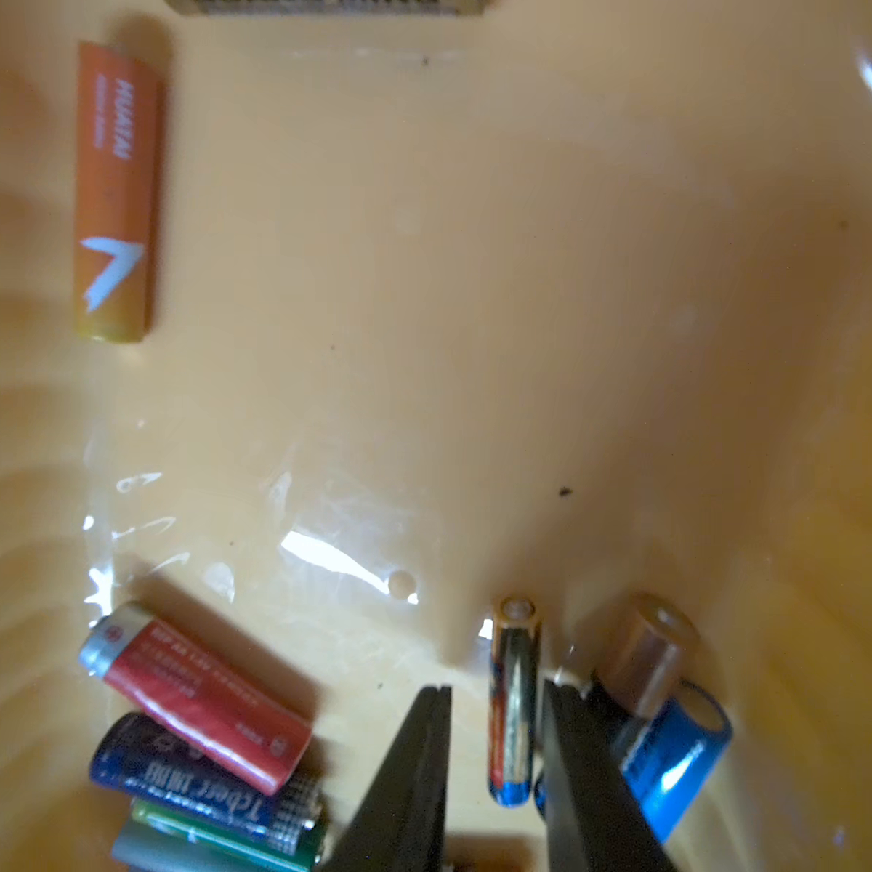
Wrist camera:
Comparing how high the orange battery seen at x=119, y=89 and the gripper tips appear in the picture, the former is higher.
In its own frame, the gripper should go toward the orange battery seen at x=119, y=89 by 5.8 cm to the left and 9.9 cm up.
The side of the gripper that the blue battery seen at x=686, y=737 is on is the right.
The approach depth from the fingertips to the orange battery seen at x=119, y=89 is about 2.7 cm.
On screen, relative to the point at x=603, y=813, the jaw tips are higher.
